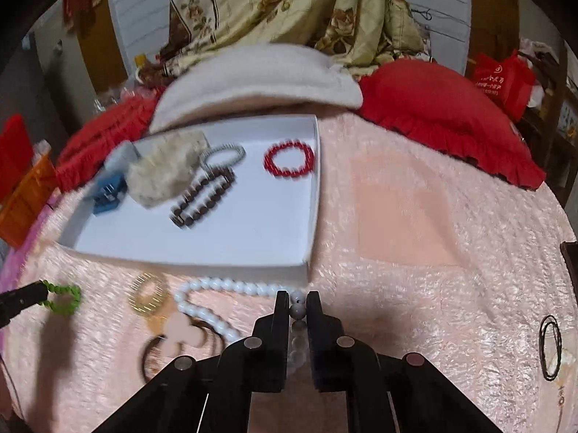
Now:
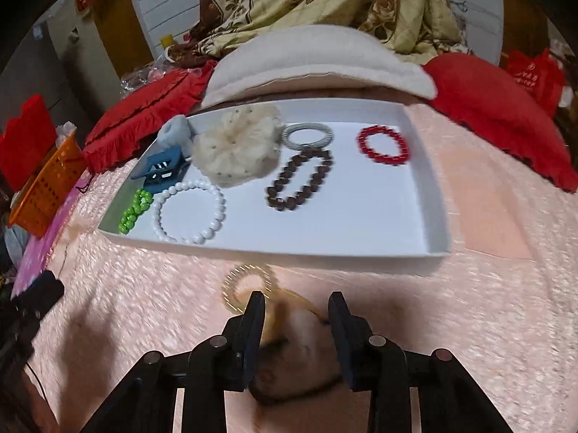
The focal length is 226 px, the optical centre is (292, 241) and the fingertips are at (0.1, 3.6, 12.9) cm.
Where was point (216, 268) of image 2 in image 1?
[131, 276]
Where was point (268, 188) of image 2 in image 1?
[175, 207]
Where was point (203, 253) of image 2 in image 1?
[124, 264]
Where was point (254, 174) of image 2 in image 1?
[168, 196]
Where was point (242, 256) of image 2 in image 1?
[149, 266]
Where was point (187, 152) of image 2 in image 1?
[126, 177]
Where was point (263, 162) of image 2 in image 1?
[174, 186]
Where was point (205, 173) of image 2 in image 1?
[134, 195]
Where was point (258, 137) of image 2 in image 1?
[174, 164]
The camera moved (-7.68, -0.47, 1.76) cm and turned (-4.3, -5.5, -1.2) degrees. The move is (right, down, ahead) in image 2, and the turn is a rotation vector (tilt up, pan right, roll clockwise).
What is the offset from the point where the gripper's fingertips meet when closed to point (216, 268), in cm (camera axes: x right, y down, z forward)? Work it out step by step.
In image 1: (131, 276)
Lens distortion: too large to triangulate
Estimated depth ≈ 17.2 cm
Right of the camera ≈ -6.0 cm
Down from the camera ≈ 2.1 cm
Offset = (right, down, depth) - fingertips = (-6.0, 2.1, 17.2) - (0.1, 3.6, 12.9) = (-6.1, -1.5, 4.3) cm
Between the fingers? no
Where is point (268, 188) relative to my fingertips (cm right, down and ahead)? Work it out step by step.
In image 1: (175, 207)
Lens distortion: too large to triangulate
Estimated depth ≈ 19.7 cm
Right of the camera = (x - centre x) × depth / focal length = (268 - 292) × 19.7 / 226 = -2.1 cm
Down from the camera = (y - centre y) × depth / focal length = (188 - 241) × 19.7 / 226 = -4.6 cm
Offset = (right, down, depth) - fingertips = (-2.1, -4.6, 19.7) - (0.1, 3.6, 12.9) = (-2.2, -8.2, 6.8) cm
Between the fingers? no
